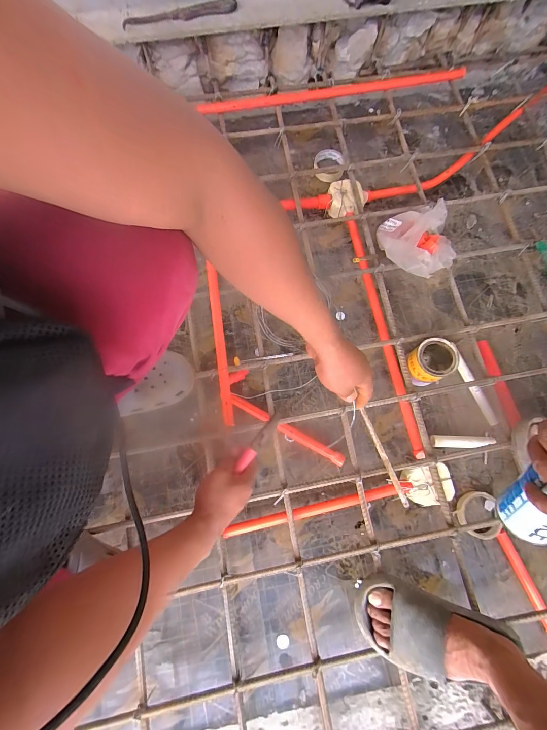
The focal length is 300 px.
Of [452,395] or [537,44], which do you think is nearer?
[452,395]

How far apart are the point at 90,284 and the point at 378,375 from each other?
25.29 inches

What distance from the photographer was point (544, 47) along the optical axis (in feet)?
3.154

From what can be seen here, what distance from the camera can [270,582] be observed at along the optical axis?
64.1cm

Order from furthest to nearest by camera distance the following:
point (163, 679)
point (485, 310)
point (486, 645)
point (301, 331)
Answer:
point (485, 310)
point (163, 679)
point (486, 645)
point (301, 331)

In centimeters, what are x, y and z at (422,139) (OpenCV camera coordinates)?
(45.8, -69.0, 93.4)

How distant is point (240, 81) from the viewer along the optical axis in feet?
2.991

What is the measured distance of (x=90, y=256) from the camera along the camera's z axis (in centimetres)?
23.0

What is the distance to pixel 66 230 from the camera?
0.216 m

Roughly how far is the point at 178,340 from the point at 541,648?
1.005 metres

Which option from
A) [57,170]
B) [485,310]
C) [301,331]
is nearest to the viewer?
[57,170]

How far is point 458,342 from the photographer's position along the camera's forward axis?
2.493 ft

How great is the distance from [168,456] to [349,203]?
2.515ft

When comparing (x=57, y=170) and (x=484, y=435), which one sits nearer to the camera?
(x=57, y=170)

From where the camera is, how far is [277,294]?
35.7 cm

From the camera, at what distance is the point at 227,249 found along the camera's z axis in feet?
1.013

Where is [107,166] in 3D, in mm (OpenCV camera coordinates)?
(-109, -130, 200)

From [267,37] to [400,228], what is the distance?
619 mm

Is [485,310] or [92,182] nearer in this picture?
[92,182]

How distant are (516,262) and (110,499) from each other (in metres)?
1.163

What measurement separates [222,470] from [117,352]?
0.882 ft

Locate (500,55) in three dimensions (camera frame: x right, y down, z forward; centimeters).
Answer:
(71.9, -98.2, 96.7)

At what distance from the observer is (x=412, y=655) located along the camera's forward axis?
506 millimetres
